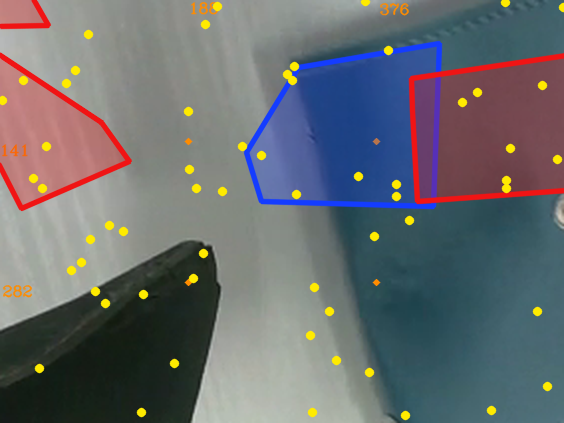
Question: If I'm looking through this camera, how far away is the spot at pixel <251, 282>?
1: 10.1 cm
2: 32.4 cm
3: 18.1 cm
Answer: 3

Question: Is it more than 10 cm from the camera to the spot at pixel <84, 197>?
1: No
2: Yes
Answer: 2

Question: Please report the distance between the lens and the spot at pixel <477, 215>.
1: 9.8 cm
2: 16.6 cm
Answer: 2

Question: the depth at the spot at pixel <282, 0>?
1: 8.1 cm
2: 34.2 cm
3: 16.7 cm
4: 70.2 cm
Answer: 3

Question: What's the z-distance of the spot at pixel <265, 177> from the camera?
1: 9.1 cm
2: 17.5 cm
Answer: 2

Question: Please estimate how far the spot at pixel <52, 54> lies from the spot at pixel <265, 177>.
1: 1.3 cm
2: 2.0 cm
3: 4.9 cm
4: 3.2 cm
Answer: 3

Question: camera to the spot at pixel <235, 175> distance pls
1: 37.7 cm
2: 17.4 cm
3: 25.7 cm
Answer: 2

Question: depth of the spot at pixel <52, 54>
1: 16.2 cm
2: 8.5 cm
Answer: 1

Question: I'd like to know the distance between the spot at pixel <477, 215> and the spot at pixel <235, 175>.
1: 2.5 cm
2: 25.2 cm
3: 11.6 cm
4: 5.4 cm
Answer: 4

